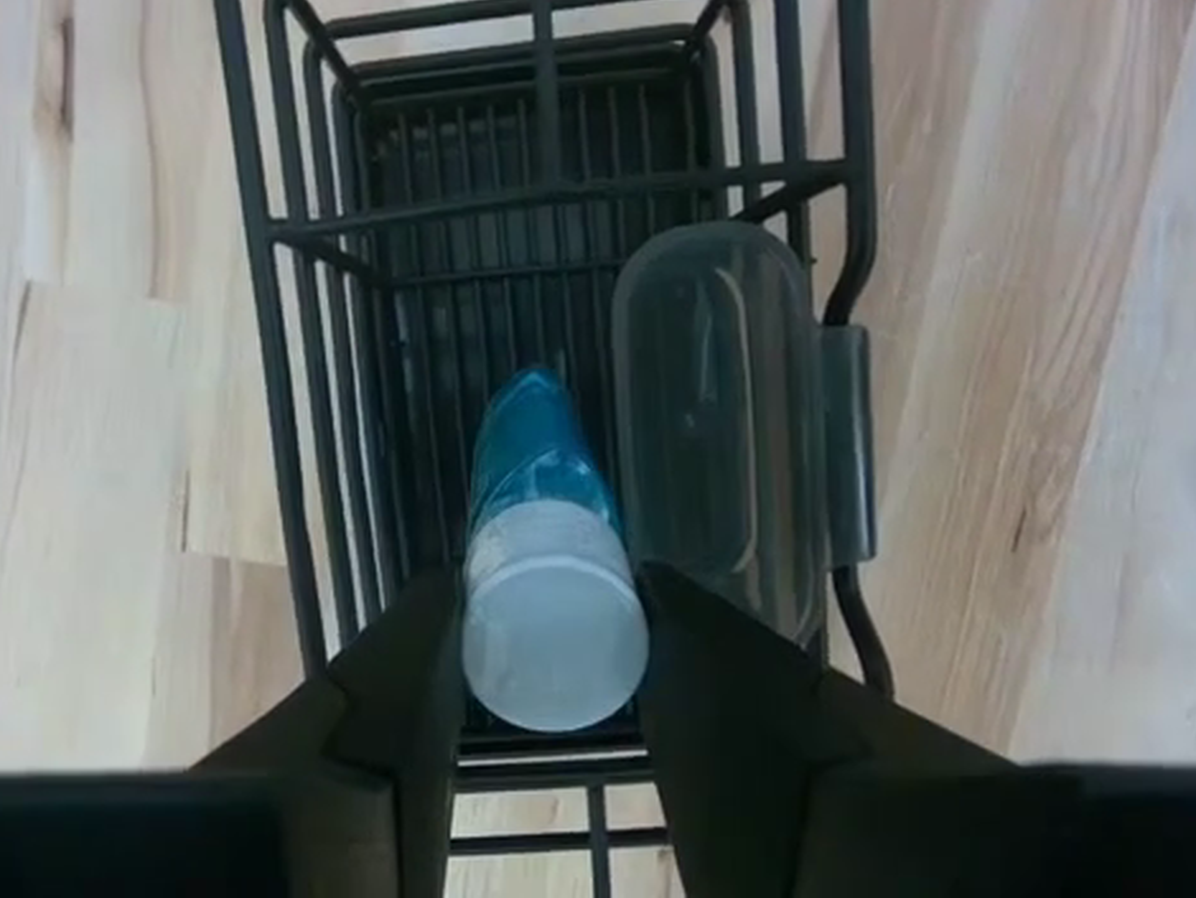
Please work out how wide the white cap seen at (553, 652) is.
2cm.

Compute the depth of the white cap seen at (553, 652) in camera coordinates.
9cm.

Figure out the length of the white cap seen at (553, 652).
3cm.

